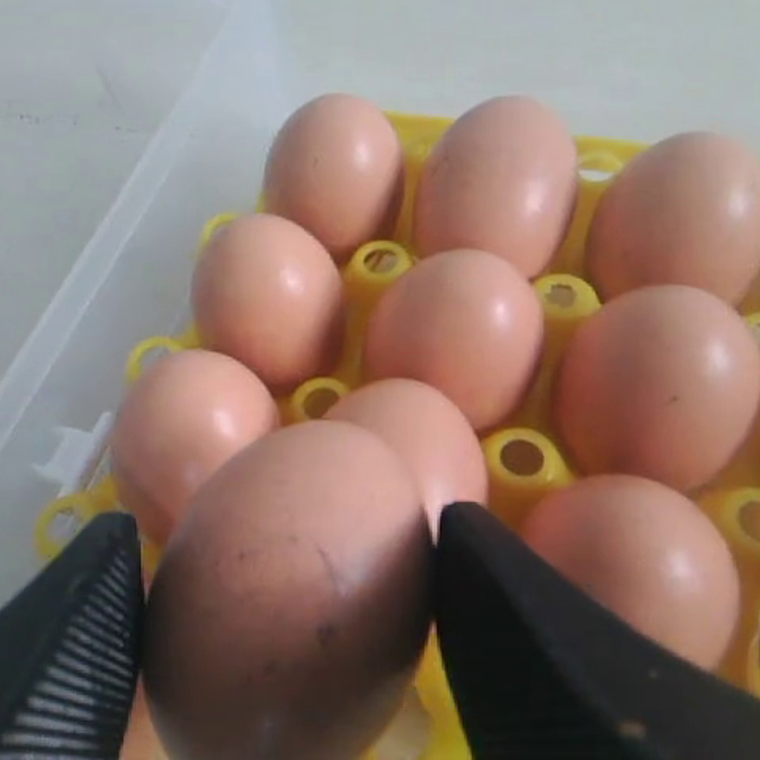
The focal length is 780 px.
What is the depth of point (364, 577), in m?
0.103
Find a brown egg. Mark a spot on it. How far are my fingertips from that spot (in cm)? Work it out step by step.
Where the fingertips would meet: pixel (286, 568), depth ~ 12.0 cm
Brown egg: pixel (287, 616), depth ~ 10.0 cm
Ahead = object depth - fingertip depth = 10.0 - 12.0 = -2.0 cm
Right of the fingertips ~ 0.0 cm
Down from the fingertips ~ 0.0 cm
Total distance = sqrt(ahead**2 + right**2 + down**2) = sqrt((-2.0)**2 + 0.0**2 + 0.0**2) = 2.0 cm
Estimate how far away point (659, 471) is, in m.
0.148
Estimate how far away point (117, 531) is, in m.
0.108
